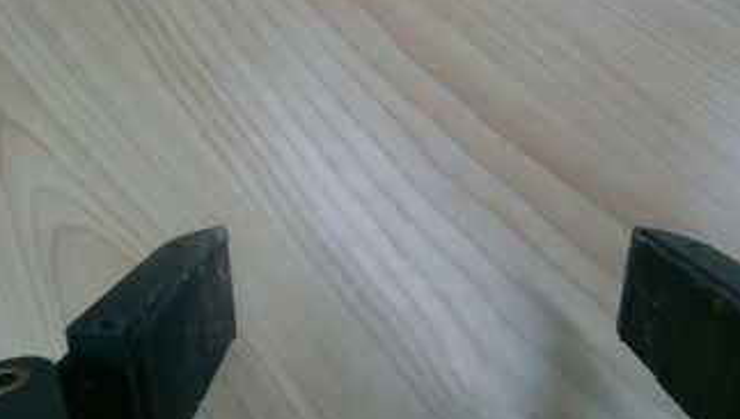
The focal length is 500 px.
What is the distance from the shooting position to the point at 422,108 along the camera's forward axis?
0.15 metres

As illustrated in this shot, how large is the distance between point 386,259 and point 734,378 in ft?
0.25

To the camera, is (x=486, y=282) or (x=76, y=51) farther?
(x=76, y=51)

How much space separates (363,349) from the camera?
116 mm

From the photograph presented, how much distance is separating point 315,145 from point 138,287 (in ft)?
0.26

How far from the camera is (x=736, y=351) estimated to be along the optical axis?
6.6cm

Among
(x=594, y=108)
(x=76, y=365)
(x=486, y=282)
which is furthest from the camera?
(x=594, y=108)

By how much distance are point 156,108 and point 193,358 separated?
0.10 m

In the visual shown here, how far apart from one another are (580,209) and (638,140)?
0.03 metres

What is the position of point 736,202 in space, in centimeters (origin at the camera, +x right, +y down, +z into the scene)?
(9.9, -0.2, 13.0)

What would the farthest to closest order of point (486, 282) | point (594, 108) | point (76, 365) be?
point (594, 108), point (486, 282), point (76, 365)

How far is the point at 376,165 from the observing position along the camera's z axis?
0.14m

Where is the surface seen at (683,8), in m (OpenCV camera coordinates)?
(0.105, -0.067, 0.165)

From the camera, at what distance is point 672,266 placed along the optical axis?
78mm

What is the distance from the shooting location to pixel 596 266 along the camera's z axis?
0.12m

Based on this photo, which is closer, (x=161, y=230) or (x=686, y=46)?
(x=161, y=230)

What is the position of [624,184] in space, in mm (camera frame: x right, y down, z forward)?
(70, -7, 134)

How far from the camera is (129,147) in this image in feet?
0.48

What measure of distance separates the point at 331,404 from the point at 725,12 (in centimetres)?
17.6

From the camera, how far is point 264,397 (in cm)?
11.2

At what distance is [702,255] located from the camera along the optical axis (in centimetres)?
7.8
